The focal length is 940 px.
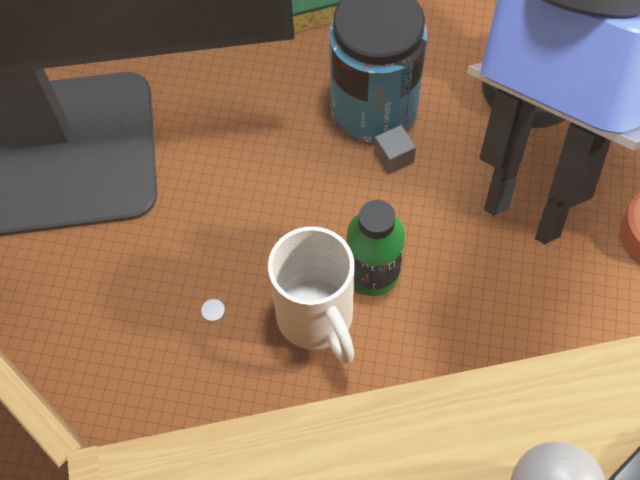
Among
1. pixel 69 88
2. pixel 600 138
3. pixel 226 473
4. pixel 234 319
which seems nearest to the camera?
pixel 226 473

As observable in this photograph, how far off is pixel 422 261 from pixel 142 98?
1.070ft

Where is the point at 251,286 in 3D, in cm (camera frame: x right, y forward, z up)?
(-6.3, 85.8, -4.2)

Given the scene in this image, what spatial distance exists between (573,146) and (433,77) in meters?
0.431

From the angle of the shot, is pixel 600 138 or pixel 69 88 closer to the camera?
pixel 600 138

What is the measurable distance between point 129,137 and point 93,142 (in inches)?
1.39

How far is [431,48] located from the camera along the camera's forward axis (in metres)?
0.976

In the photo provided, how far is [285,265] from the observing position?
803mm

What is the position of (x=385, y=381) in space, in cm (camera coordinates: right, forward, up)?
(5.7, 81.4, -12.3)

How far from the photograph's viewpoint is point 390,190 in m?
0.900

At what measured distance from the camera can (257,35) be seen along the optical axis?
800mm

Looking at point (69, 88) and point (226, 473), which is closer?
point (226, 473)

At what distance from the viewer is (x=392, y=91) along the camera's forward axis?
0.846m

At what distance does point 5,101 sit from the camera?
33.48 inches

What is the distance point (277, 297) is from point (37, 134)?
1.027 feet

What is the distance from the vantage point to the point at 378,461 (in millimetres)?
457

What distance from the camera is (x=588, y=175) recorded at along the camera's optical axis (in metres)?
0.551

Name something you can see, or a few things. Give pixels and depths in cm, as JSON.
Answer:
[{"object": "coin", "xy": [213, 310], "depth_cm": 84.5}, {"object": "mug", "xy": [313, 278], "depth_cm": 85.2}]
